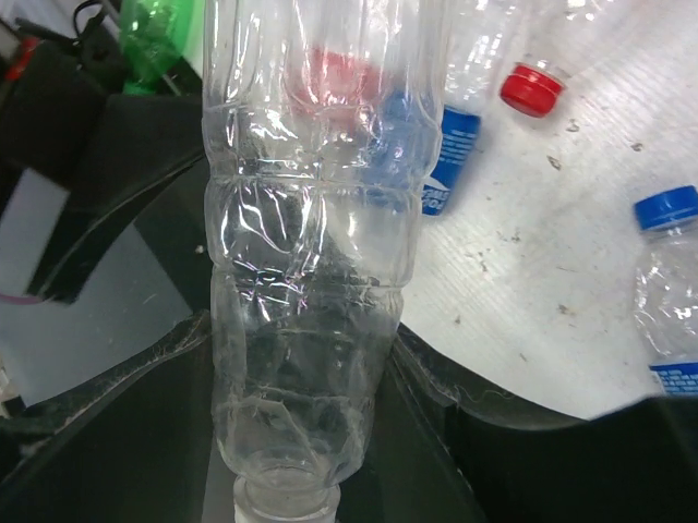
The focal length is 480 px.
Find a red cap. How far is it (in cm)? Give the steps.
Pixel: (532, 89)
Endpoints: (506, 79), (554, 103)
Size in pixels = √((554 − 506)² + (103 − 79)²) = 54 px
Actual size ≈ 3.0 cm
Depth = focal length × actual size ÷ size in pixels = 480 × 3.0 ÷ 54 = 26.7 cm
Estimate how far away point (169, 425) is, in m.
0.086
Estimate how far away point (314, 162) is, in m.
0.108
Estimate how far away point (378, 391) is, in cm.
11.3
